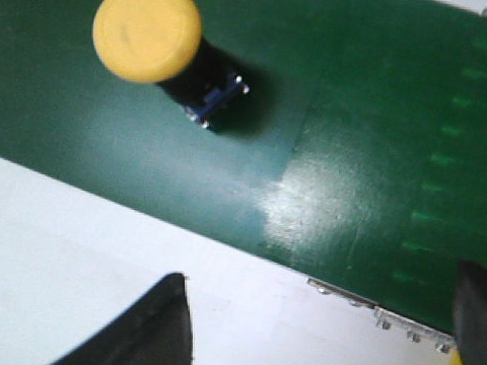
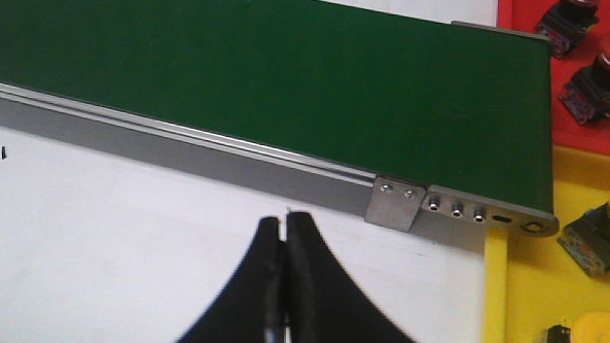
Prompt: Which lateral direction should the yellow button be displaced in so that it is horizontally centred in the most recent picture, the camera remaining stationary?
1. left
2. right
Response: 1. left

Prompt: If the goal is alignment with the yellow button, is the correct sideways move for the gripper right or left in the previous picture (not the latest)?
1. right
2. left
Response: 2. left

